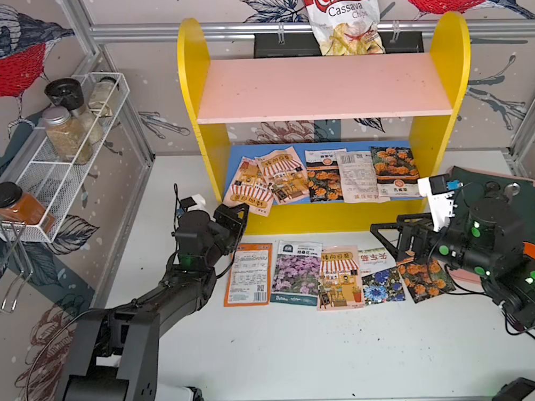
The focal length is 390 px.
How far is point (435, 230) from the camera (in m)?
0.638
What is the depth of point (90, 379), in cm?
44.4
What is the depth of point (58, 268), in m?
0.863
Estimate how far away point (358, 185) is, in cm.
95.7
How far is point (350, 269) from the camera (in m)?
0.971
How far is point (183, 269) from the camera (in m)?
0.709
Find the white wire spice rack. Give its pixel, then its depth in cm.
(56, 162), 78.5 cm
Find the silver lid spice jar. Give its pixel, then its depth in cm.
(65, 136), 72.5 cm
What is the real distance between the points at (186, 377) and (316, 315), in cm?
30.7
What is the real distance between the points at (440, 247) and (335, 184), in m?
0.385
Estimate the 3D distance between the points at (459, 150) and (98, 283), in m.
1.131
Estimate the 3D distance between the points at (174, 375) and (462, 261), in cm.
62.5
